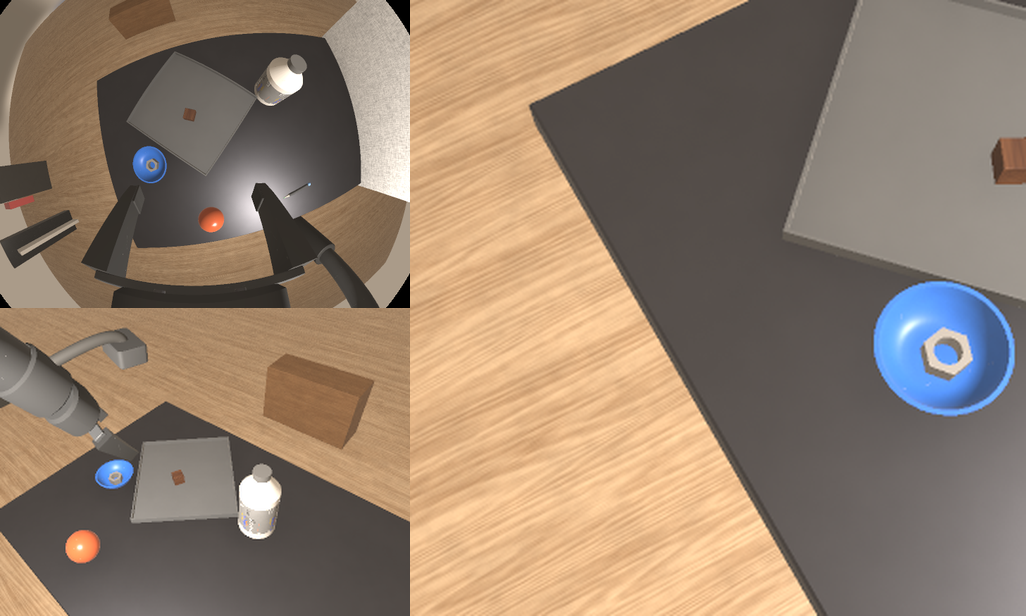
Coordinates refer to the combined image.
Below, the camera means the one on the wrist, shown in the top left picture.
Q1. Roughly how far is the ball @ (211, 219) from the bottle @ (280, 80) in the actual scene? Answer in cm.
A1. 28.6 centimeters.

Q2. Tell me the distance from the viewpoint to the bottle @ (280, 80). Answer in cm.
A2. 20.6 centimeters.

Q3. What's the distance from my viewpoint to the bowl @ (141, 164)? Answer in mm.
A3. 329 millimeters.

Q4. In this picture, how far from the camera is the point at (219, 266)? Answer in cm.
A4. 119.0 centimeters.

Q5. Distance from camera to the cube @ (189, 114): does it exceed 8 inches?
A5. Yes.

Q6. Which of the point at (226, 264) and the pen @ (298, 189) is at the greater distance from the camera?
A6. The point at (226, 264).

